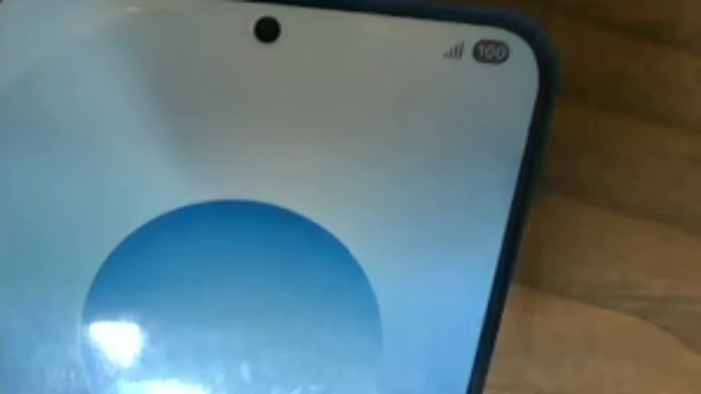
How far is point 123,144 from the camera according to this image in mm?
99

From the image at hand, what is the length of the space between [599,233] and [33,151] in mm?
84

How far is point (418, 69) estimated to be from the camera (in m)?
0.103

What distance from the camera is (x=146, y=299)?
4.14 inches

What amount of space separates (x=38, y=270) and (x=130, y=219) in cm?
1.5

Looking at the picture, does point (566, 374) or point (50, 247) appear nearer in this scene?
point (50, 247)

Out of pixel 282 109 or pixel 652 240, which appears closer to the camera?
pixel 282 109

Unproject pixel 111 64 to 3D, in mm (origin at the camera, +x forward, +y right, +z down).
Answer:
(96, -31, -17)

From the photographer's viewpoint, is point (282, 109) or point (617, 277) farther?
point (617, 277)

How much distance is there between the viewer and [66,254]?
10.2cm

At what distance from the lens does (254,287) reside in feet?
0.353

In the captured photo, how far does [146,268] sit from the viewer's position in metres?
0.104

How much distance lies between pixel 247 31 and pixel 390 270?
39 mm

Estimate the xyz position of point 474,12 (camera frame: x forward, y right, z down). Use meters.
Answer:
(0.109, 0.016, -0.025)

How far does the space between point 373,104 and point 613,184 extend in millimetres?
41

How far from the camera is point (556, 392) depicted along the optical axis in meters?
0.130

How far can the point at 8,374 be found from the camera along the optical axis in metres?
0.105

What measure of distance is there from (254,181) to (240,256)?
1.1 centimetres

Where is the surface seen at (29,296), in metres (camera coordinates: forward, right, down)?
(0.102, -0.046, 0.014)

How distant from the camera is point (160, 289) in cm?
10.5
